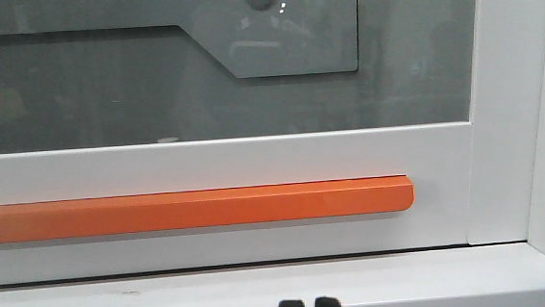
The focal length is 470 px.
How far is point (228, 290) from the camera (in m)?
0.363
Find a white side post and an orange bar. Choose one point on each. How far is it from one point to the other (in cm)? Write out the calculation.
White side post: pixel (500, 115), depth ≈ 37.9 cm
Orange bar: pixel (208, 207), depth ≈ 35.4 cm
Gap in the image plane ≈ 23.9 cm
Depth gap = 37.9 - 35.4 = 2.5 cm
Straight-line distance = sqrt(gap in the image plane^2 + depth gap^2) = sqrt(23.9^2 + 2.5^2) = 24.0 cm
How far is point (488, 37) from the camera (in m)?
0.362
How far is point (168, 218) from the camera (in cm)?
35.3
